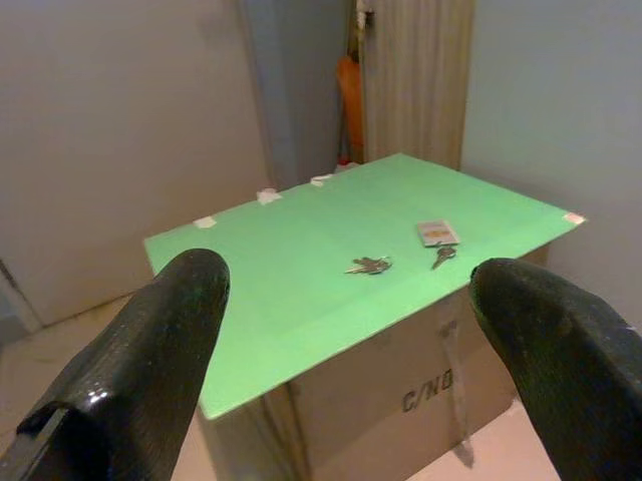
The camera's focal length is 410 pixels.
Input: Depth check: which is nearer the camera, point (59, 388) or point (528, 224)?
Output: Point (59, 388)
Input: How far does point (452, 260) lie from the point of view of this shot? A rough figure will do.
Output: 55 cm
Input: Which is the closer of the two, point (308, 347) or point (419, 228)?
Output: Point (308, 347)
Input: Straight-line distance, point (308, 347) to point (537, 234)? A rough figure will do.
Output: 37 cm
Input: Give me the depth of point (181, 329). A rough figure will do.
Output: 7 cm
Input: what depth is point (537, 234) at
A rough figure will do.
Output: 57 cm
